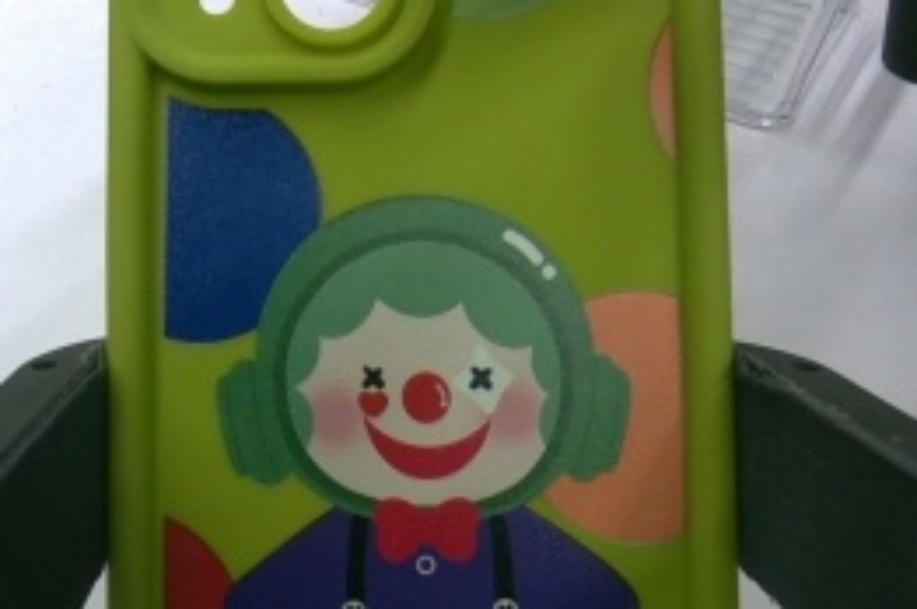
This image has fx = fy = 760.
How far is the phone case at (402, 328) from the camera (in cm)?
8.4
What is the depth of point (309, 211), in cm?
8.4
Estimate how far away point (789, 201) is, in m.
0.234
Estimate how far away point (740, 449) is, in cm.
8.4
